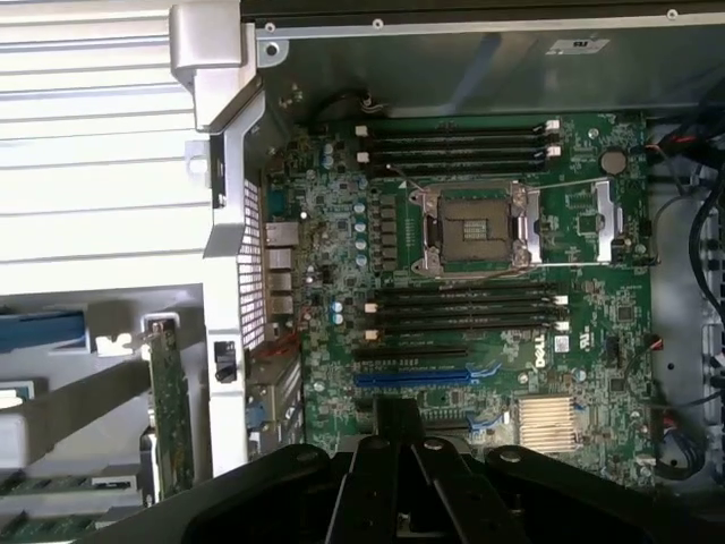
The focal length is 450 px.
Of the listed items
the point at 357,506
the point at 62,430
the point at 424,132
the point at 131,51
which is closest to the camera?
the point at 357,506

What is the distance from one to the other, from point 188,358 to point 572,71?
35.4cm

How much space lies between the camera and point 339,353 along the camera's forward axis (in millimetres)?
358

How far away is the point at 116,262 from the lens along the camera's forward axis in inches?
14.94

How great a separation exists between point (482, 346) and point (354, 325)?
0.104m

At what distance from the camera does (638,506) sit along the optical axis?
3.26 inches

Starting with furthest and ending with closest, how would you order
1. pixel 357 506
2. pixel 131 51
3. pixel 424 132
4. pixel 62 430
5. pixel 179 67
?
pixel 131 51 → pixel 424 132 → pixel 62 430 → pixel 179 67 → pixel 357 506

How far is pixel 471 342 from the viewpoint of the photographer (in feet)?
1.173

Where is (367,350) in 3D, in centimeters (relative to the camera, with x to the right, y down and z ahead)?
(0.5, 5.8, 35.5)

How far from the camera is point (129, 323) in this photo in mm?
373

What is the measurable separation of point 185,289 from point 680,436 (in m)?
0.426

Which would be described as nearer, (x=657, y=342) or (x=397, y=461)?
(x=397, y=461)

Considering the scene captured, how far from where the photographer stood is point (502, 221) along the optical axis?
353 mm

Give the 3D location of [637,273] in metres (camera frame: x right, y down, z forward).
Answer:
(0.221, -0.003, 0.355)

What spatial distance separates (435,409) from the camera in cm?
35.9

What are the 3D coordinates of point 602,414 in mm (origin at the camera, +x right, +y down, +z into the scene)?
(195, 111, 358)

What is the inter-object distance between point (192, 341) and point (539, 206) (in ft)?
0.984

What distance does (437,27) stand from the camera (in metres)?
0.209

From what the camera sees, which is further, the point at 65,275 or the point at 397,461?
the point at 65,275

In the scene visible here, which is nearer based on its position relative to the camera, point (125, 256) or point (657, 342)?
point (657, 342)

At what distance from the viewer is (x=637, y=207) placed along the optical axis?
0.354 metres

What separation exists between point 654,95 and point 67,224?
47.9 cm

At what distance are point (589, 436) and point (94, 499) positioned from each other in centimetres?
41.6
